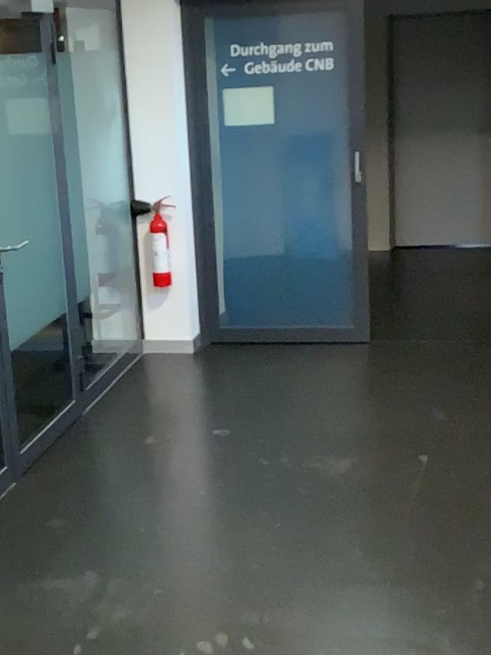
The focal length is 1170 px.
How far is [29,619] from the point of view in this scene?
371 centimetres

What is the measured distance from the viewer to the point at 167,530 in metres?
4.35

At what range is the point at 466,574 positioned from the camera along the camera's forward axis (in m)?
3.89

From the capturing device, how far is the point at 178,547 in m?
4.21

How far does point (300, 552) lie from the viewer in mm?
4122

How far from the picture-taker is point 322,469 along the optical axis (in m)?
4.90

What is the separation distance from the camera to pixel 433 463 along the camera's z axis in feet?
16.0
